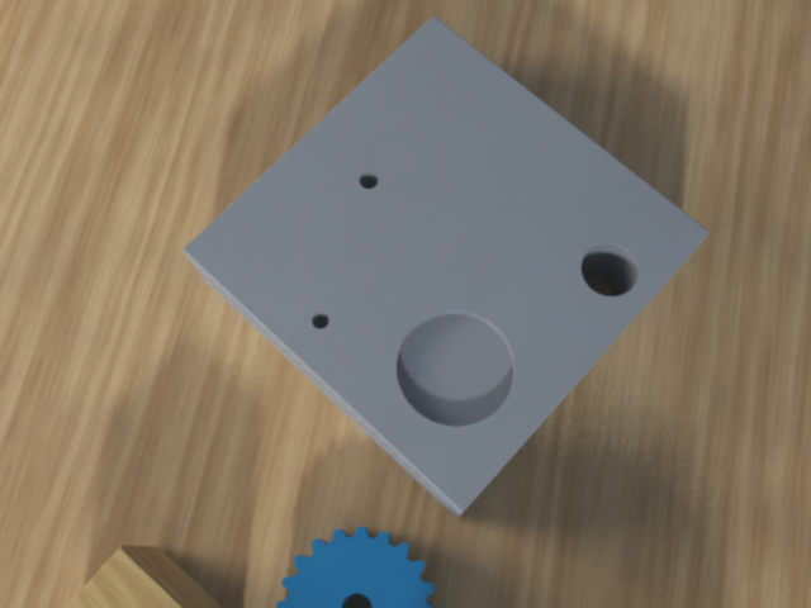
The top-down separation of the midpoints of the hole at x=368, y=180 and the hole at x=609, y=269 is 76 millimeters.
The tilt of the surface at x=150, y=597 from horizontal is 0 degrees.
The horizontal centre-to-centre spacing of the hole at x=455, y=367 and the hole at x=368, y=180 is 63 millimeters.
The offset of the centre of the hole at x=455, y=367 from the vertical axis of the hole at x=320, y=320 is 41 millimeters.
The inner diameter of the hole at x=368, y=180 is 6 millimeters.
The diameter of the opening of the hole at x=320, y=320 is 5 millimeters.
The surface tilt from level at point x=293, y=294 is 0 degrees.
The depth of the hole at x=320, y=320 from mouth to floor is 9 millimeters.
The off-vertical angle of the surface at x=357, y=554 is 90 degrees.
